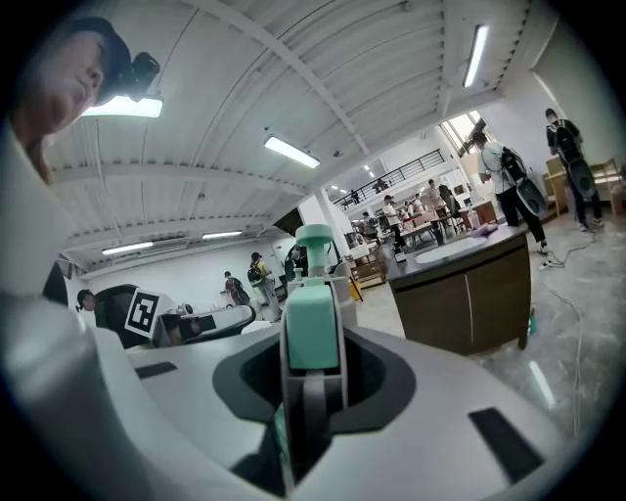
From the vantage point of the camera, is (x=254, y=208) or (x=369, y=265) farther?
(x=254, y=208)

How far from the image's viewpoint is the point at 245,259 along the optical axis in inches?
204.37

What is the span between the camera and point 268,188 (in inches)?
112.96

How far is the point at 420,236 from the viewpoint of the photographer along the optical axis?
266.1cm

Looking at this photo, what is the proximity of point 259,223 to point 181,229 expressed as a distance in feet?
7.774

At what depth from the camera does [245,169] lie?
2.297 m

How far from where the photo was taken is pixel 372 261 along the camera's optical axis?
10.286ft

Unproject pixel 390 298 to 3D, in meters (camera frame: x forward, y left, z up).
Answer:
(2.029, -1.149, -0.749)

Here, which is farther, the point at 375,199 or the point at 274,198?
the point at 375,199

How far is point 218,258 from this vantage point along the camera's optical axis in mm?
4533

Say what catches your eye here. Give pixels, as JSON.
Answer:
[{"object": "spray bottle", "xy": [313, 334]}]

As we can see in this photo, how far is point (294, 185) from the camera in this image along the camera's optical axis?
3.600 m

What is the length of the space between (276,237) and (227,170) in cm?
356.1

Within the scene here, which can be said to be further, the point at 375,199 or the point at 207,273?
the point at 375,199

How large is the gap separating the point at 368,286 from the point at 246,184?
3.101 m

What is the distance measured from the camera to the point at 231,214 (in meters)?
3.673

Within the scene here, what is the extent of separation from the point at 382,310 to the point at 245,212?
4089mm

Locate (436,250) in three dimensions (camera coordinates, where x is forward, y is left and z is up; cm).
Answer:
(80.2, -79.5, -1.0)
